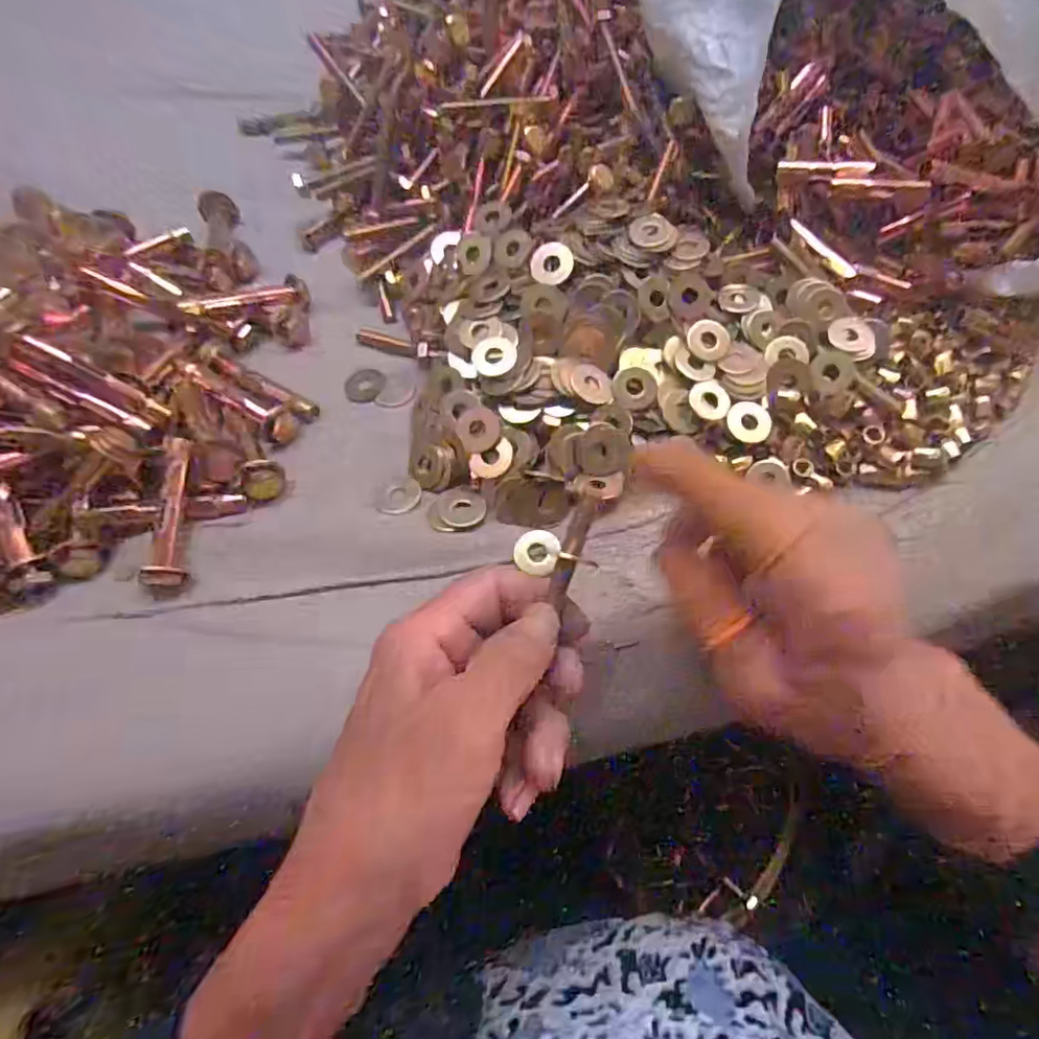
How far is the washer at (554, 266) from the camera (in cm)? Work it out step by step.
Opposite edges: (528, 263), (575, 263)
Actual size ≈ 2.2 cm
Apparent size = 575 − 528 = 47 px
Focal length ≈ 620 px
Distance from the camera = focal length × actual size / apparent size = 620 × 2.2 / 47 = 29.0 cm
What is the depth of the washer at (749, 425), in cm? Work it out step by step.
Opposite edges: (725, 423), (772, 423)
Actual size ≈ 2.2 cm
Apparent size = 772 − 725 = 47 px
Distance from the camera = focal length × actual size / apparent size = 620 × 2.2 / 47 = 29.0 cm
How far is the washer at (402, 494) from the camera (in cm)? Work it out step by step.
Opposite edges: (376, 497), (422, 497)
Actual size ≈ 2.1 cm
Apparent size = 422 − 376 = 46 px
Distance from the camera = focal length × actual size / apparent size = 620 × 2.1 / 46 = 28.3 cm
